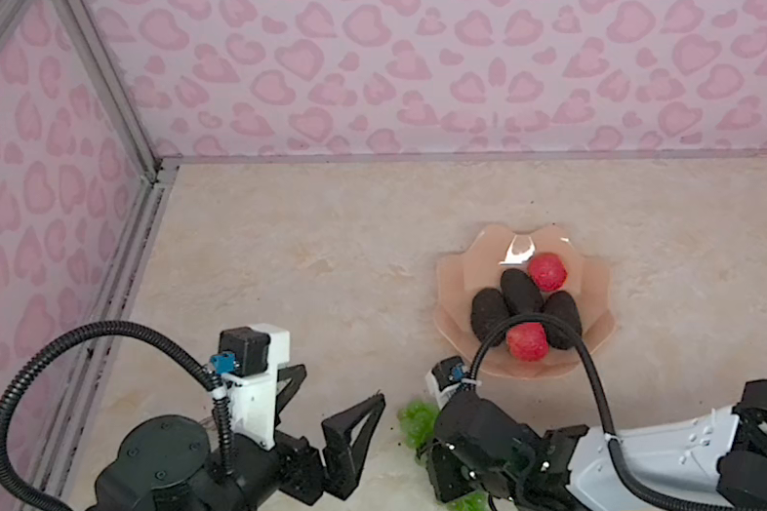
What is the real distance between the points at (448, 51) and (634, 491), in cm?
72.1
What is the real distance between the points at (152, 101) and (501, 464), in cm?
84.1
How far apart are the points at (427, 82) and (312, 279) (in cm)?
35.4
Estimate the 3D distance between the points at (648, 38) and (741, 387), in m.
0.518
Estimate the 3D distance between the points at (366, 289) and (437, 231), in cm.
14.6
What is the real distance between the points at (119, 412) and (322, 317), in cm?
28.8
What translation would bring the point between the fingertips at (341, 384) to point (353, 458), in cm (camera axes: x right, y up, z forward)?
2.0, -4.8, -6.0
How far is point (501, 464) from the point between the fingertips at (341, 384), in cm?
17.0
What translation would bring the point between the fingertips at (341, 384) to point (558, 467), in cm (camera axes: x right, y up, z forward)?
19.8, -7.5, -0.2
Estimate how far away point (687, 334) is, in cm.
101.4
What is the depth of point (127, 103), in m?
1.168
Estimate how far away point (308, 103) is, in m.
1.184
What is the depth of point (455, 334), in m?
0.980
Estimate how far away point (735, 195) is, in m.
1.187
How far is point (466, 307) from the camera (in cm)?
101.2
